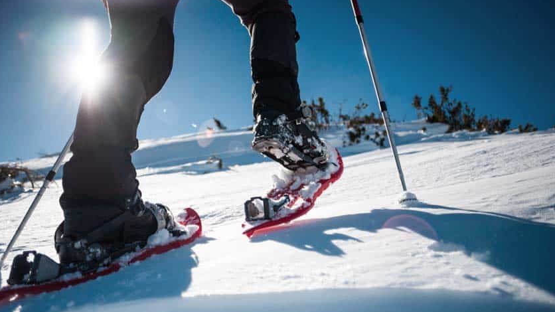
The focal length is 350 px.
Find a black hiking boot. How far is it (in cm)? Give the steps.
Position in the image: (107, 231)
Opposite edges: (55, 247), (170, 212)
Apparent size = sqrt((170 - 55)**2 + (247 - 212)**2) = 120 px
Actual size ~ 29.1 cm
Depth = focal length * actual size / apparent size = 350 * 29.1 / 120 = 84.9 cm
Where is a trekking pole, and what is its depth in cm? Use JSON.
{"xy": [33, 204], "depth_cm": 108.7}
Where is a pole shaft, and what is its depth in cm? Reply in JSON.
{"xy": [372, 69], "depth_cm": 119.1}
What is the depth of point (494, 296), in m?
0.47
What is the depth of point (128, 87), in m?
0.88
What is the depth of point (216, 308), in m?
0.53
